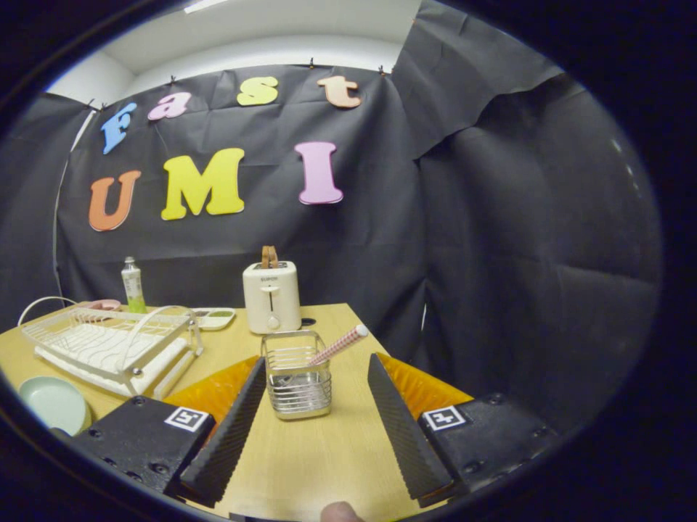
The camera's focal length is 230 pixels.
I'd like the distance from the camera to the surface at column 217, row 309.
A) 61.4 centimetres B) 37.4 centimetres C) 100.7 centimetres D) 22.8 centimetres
A)
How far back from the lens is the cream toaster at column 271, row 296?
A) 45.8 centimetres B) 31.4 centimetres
A)
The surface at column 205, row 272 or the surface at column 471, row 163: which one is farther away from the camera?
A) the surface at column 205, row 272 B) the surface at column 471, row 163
A)
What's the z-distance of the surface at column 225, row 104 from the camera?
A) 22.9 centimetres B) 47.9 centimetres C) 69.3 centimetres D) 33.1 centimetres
C)
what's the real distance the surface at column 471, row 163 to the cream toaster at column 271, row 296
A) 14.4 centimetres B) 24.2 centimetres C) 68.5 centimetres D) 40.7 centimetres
C)
